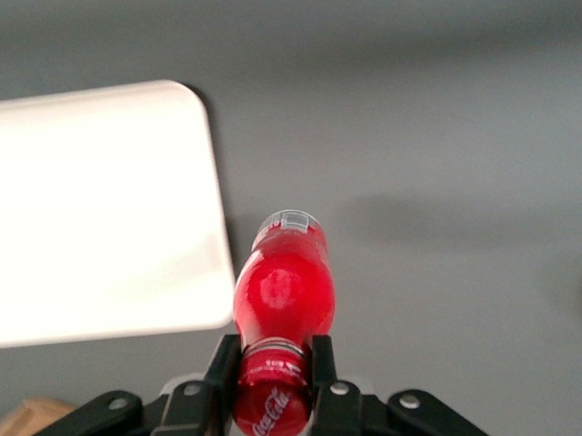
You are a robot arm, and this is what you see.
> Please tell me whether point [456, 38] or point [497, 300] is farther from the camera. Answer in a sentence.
Between point [456, 38] and point [497, 300], the more distant from the lens is point [497, 300].
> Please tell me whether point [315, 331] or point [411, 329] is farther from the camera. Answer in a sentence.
Between point [315, 331] and point [411, 329], the more distant from the lens is point [411, 329].
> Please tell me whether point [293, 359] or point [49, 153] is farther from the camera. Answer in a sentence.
Between point [293, 359] and point [49, 153], the more distant from the lens is point [49, 153].
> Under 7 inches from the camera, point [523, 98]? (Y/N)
N
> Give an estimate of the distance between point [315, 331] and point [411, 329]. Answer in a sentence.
The actual distance between point [315, 331] and point [411, 329] is close to 12.8 inches.
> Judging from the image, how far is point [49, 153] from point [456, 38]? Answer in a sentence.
As the crow flies, point [49, 153] to point [456, 38] is 16.7 inches.
